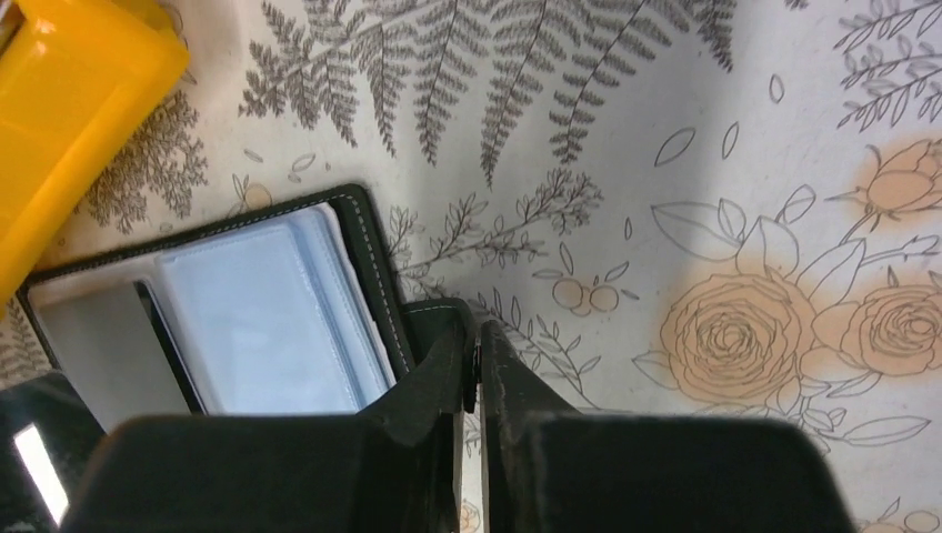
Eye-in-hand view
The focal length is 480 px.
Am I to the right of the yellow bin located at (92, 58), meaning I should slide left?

yes

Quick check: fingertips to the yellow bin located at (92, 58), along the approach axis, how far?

3.0 centimetres

